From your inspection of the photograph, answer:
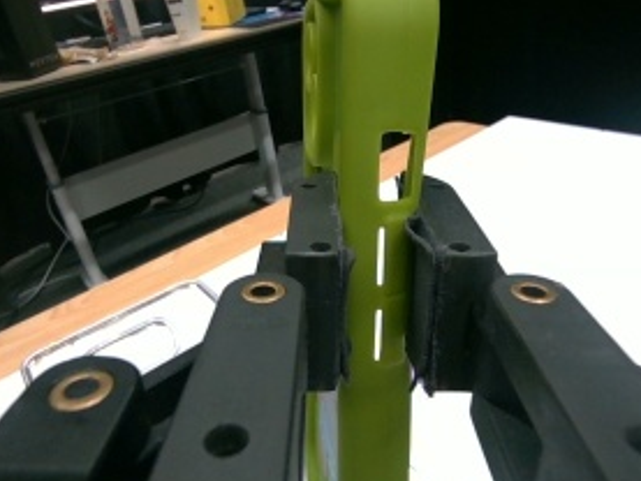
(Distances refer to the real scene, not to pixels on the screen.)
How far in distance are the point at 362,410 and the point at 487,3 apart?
1301 millimetres

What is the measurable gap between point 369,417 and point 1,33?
3.974 feet

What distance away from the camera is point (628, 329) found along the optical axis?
1.033 feet

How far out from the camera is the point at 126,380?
0.064 m

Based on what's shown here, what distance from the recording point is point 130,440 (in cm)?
6.2

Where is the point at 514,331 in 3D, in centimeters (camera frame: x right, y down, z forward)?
(2.7, 1.3, 6.9)

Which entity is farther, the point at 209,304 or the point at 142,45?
the point at 142,45

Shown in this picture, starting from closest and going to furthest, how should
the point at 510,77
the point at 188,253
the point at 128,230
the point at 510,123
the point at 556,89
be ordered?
the point at 188,253 → the point at 510,123 → the point at 556,89 → the point at 510,77 → the point at 128,230

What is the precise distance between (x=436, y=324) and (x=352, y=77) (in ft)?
0.148

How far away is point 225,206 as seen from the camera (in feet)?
6.875

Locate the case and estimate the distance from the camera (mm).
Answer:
(369, 132), 90 mm

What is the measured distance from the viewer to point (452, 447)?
26.1 centimetres

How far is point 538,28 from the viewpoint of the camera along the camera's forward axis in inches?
42.96

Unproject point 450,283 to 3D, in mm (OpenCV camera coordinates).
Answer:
(22, 7, 83)

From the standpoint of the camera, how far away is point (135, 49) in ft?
3.956

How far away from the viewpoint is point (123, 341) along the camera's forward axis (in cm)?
37.7

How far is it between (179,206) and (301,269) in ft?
7.094

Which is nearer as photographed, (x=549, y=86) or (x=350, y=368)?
(x=350, y=368)
